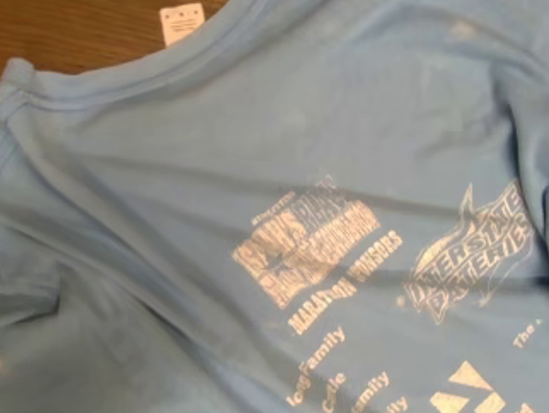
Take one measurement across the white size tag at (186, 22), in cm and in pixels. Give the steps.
Actual span ~ 2.6 cm
Edges: (162, 27), (204, 20)
Apparent span = sqrt((204 - 162)**2 + (27 - 20)**2) = 43 px
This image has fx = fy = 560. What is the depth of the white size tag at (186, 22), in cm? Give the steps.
Depth = focal length * actual span / apparent span = 560 * 2.6 / 43 = 33.9 cm
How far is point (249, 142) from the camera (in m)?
0.340
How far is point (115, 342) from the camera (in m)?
0.335
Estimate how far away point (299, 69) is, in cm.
34.2
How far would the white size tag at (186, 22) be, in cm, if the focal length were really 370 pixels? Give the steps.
Depth = focal length * actual span / apparent span = 370 * 2.6 / 43 = 22.4 cm
